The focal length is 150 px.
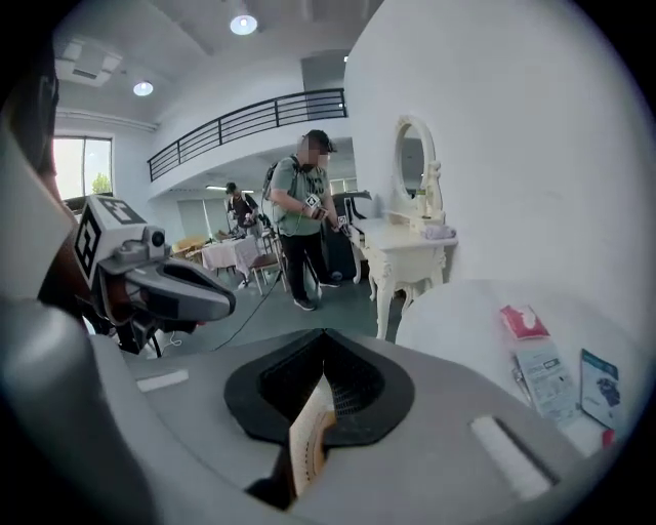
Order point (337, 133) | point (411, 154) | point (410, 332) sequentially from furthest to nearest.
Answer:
point (337, 133) → point (411, 154) → point (410, 332)

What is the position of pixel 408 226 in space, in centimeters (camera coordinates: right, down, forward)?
(60.9, -24.2, 107.7)

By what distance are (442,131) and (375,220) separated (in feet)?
3.061

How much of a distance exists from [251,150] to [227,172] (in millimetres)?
1536

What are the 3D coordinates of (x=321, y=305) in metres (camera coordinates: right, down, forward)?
(-0.068, 0.500, 1.601)

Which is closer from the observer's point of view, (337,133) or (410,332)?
(410,332)

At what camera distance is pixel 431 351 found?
8.06 inches

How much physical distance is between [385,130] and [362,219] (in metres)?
0.961

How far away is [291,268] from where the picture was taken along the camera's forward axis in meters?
1.553

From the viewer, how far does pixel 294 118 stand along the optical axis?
2754mm

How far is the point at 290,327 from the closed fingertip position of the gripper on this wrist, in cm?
140.3

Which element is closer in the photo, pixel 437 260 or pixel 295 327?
pixel 437 260

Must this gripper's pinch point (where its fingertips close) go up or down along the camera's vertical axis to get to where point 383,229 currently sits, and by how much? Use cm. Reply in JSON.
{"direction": "up", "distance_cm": 26.2}

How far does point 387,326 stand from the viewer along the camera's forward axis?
1179mm

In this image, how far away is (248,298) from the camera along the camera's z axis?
1.853 meters

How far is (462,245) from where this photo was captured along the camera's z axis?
2.147 feet

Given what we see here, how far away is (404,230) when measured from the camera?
978 millimetres

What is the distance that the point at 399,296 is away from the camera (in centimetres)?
151.2

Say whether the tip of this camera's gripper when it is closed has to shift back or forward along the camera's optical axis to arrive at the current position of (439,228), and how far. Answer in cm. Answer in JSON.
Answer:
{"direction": "forward", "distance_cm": 59.8}

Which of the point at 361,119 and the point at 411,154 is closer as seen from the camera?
the point at 411,154

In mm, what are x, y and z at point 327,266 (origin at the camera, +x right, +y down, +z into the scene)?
(-3, 104, 1988)

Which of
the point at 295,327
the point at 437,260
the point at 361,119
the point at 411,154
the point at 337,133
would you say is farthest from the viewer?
the point at 337,133

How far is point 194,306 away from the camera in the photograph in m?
0.105

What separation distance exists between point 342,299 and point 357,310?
22.9 cm

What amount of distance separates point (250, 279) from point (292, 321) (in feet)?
4.524

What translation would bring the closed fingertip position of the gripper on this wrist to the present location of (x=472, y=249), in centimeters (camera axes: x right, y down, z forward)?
(71.0, -9.4, 48.5)

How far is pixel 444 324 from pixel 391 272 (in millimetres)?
537
